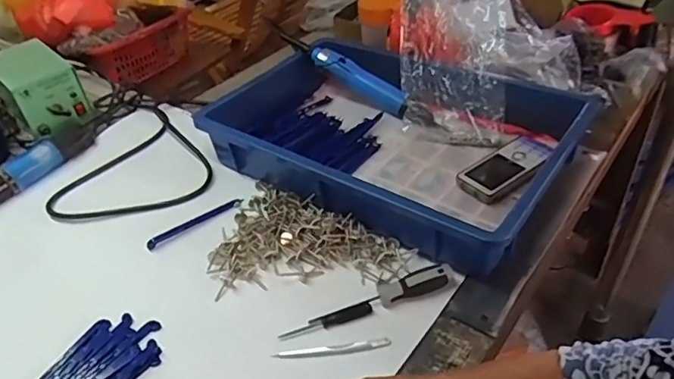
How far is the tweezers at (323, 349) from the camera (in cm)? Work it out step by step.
Edges: (273, 357), (391, 341)
Physical size across the view ≈ 10.9 cm
Apparent size = √((391 - 273)² + (357 - 341)²) = 119 px
Focal length ≈ 540 px
Distance from the camera = focal length · physical size / apparent size = 540 · 10.9 / 119 = 49.5 cm
